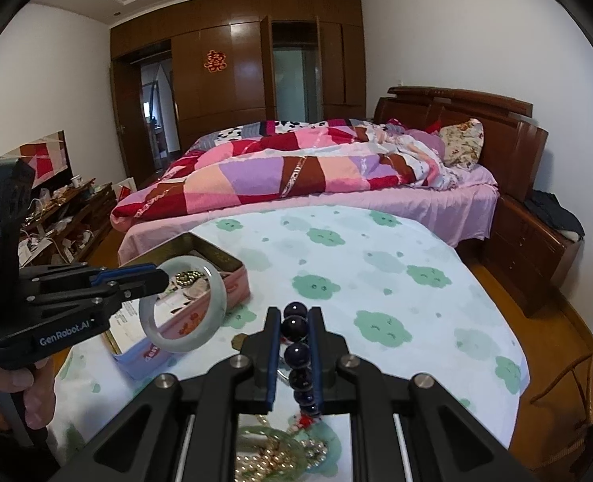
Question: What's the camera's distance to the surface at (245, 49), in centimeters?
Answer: approx. 242.3 centimeters

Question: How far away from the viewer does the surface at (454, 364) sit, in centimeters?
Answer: approx. 19.4 centimeters

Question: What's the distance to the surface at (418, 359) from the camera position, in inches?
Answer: approx. 8.4 inches

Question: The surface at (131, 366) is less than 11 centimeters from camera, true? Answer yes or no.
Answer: no

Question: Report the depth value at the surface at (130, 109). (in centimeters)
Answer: approx. 265.3 centimeters

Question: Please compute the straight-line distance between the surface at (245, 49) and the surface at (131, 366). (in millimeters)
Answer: approx. 3502 millimeters

